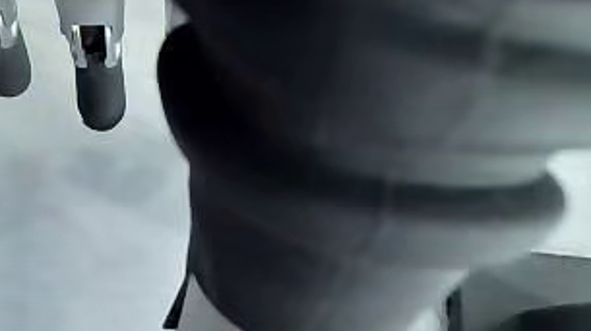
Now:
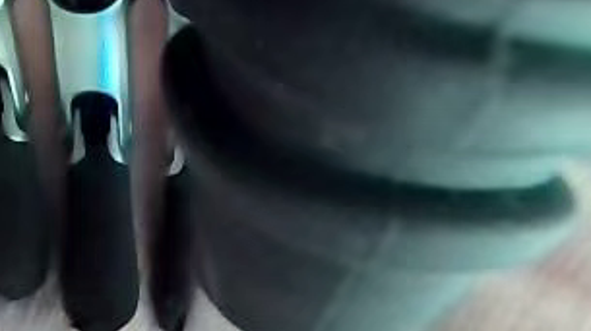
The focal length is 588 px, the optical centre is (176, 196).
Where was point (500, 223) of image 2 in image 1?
on the gripper
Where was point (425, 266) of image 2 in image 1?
on the gripper
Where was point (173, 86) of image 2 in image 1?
on the gripper
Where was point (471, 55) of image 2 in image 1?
on the gripper
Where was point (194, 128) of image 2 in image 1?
on the gripper
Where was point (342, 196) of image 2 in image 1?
on the gripper
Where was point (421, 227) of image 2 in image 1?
on the gripper
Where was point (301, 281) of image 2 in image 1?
on the gripper
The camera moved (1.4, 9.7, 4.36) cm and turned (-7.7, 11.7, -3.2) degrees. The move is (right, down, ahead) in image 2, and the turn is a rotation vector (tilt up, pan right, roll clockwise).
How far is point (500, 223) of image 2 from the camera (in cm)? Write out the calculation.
In image 1: it moves with the camera, so can't triangulate
Estimated depth ≈ 6.1 cm
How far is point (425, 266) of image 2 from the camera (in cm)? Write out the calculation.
In image 1: it moves with the camera, so can't triangulate
Estimated depth ≈ 6.5 cm
